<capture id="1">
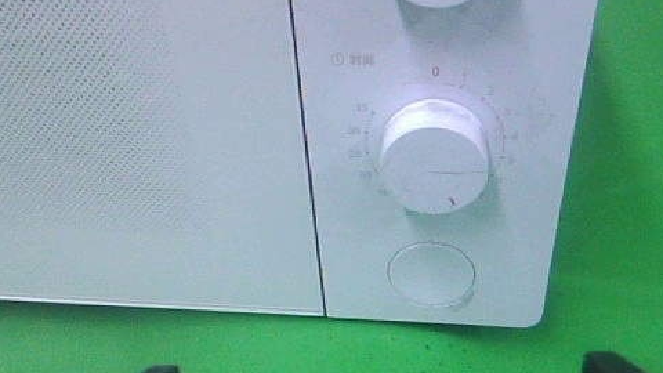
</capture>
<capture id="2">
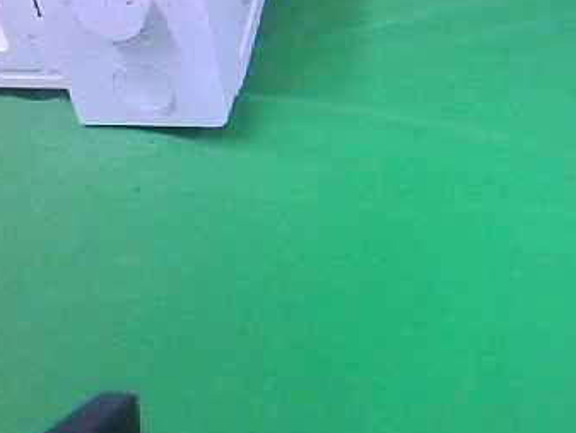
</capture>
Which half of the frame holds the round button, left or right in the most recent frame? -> left
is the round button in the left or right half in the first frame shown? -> right
